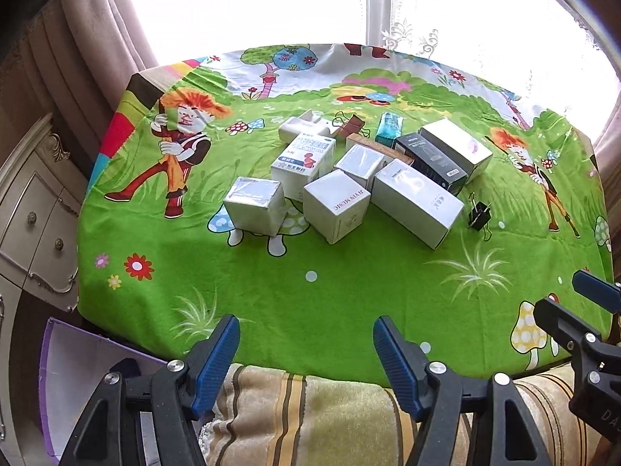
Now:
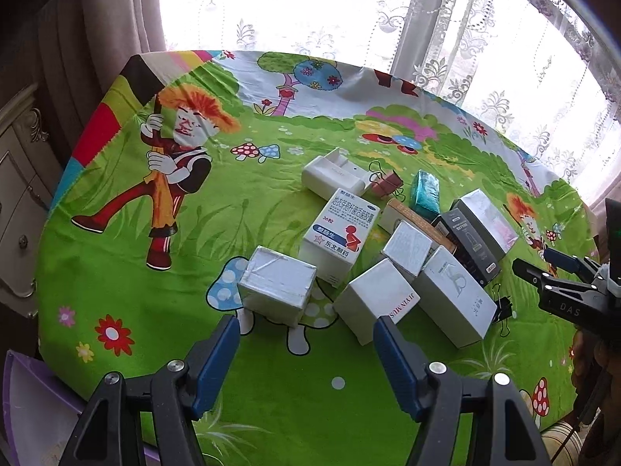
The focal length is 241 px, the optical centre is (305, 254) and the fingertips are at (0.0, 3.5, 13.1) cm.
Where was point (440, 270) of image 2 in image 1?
[393, 175]
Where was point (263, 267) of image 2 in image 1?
[241, 188]
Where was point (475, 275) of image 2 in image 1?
[436, 179]
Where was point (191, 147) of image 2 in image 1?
[193, 133]
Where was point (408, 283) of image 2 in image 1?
[361, 186]
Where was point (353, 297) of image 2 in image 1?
[312, 200]
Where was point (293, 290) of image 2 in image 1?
[261, 197]
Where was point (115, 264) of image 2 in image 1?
[139, 219]
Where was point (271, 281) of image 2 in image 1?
[246, 195]
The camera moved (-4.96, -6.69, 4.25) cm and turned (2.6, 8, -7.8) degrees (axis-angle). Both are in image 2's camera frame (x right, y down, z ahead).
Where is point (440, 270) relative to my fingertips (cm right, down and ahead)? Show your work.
Match in image 1: (393, 175)
Lens distortion: too large to triangulate
Depth ≈ 17.5 cm
Right of the camera ≈ 11.1 cm
Down from the camera ≈ 1.3 cm
Offset = (right, down, depth) − fingertips = (11.1, 1.3, 17.5) − (0.0, 3.5, 13.1) = (11.1, -2.2, 4.4) cm
If I closed now, would that point be between the fingertips? no
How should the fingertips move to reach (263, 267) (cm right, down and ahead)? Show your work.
Match in image 1: (241, 188)
Lens distortion: small
With the camera's turn undone = (241, 188) rotated by (-2.6, -8, 7.8) degrees = (214, 186)
Parallax in y = 186 − 267 = -81 px
Pixels from centre = 186 − 254 = -68 px
Depth = (focal length × move down − pixels from centre × move ahead) ÷ parallax = (241 × (-6.69) − (-68) × 4.25) ÷ (-81) = (-1612.29 − (-289)) ÷ (-81) = -1323.29 ÷ (-81) = 16.3 cm
Right of the camera = (x − centre x) × depth ÷ focal length = (263 − 305) × 16.3 ÷ 241 = -2.8 cm
Down from the camera = (y − centre y) × depth ÷ focal length = (267 − 254) × 16.3 ÷ 241 = 0.9 cm
Offset = (right, down, depth) − fingertips = (-2.8, 0.9, 16.3) − (0.0, 3.5, 13.1) = (-2.8, -2.6, 3.2) cm
If I closed now, would that point be between the fingertips? no
